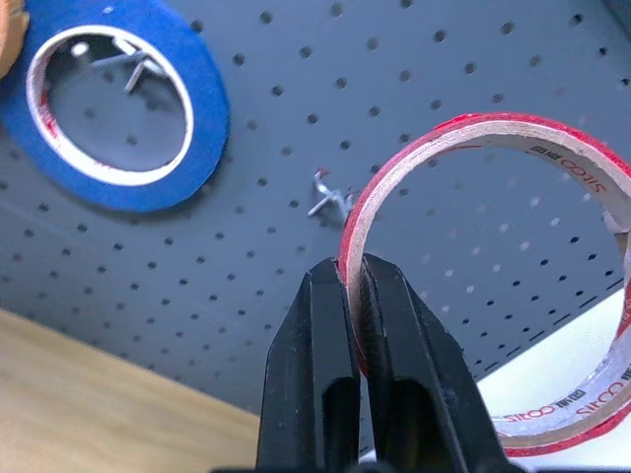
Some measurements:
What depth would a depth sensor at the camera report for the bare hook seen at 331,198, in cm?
approximately 24.1 centimeters

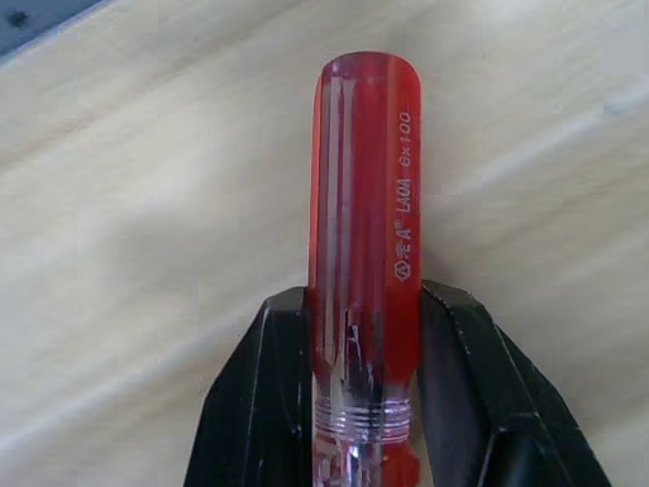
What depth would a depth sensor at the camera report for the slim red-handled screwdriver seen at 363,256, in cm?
approximately 9.4 centimeters

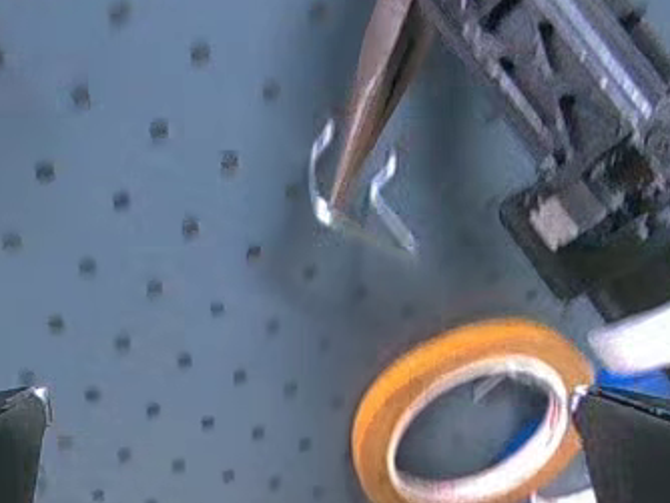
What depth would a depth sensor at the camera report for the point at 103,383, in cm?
approximately 26.4 centimeters

